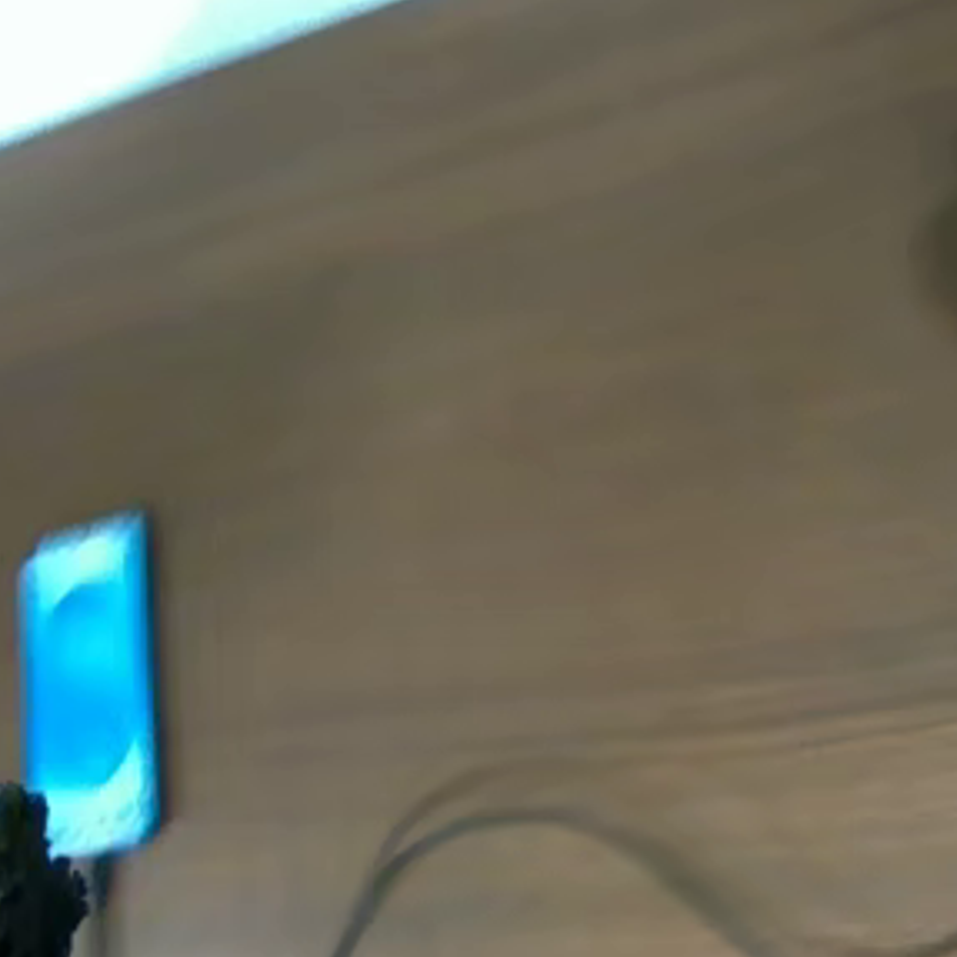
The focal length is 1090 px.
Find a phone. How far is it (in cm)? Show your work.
Location: (88, 568)
Opposite edges: (79, 527), (96, 854)
Size in pixels = √((96 − 79)² + (854 − 527)²) = 327 px
Physical size ≈ 16.4 cm
Distance from the camera = focal length × physical size ÷ size in pixels = 1090 × 16.4 ÷ 327 = 54.7 cm
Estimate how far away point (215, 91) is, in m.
0.63
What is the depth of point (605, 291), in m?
0.51
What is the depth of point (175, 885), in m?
0.50
